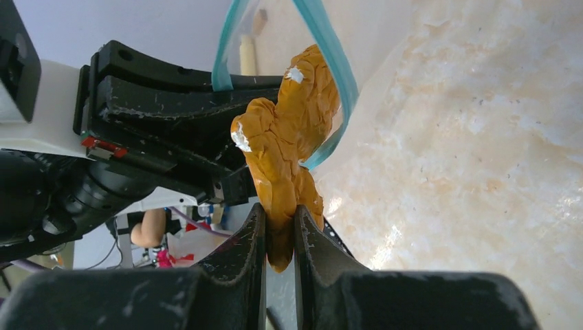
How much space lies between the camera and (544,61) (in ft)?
0.708

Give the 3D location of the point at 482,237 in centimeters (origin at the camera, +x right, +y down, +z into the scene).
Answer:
(17.4, 6.4, 26.8)

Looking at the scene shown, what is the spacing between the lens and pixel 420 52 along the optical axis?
0.302 m

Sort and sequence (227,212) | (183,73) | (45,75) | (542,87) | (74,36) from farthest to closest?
(227,212) > (74,36) > (542,87) > (183,73) > (45,75)

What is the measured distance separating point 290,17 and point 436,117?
335 millimetres

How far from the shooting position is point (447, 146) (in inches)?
11.38

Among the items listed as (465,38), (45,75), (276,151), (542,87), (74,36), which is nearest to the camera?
(276,151)

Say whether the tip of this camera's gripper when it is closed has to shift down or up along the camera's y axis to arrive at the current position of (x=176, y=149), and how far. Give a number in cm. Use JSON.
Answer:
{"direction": "up", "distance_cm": 3.1}

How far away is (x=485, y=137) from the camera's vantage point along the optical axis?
10.13 inches

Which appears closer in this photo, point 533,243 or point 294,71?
point 294,71

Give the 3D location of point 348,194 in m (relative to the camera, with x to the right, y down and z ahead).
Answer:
(0.082, 0.039, 0.430)

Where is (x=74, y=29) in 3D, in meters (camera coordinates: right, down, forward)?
(-0.425, -0.269, 0.574)

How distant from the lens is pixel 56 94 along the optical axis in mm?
146

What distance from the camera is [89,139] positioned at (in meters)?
0.138

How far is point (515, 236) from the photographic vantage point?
9.62 inches

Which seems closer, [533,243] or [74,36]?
[533,243]

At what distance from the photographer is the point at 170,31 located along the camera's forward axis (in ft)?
2.129

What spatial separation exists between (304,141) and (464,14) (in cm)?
22.4

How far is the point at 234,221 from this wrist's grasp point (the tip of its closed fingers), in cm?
79.7

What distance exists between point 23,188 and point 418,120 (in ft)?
1.081

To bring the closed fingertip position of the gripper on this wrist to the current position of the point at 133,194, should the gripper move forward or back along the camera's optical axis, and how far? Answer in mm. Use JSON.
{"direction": "forward", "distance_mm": 48}

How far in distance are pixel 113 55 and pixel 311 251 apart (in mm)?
147

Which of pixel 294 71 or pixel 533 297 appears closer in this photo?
pixel 294 71

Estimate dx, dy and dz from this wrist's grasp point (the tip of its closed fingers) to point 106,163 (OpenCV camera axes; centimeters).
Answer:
(-9.1, -2.2, 0.3)

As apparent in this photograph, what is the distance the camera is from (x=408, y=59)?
0.316m

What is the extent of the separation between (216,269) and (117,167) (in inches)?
4.60

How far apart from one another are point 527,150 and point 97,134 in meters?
0.291
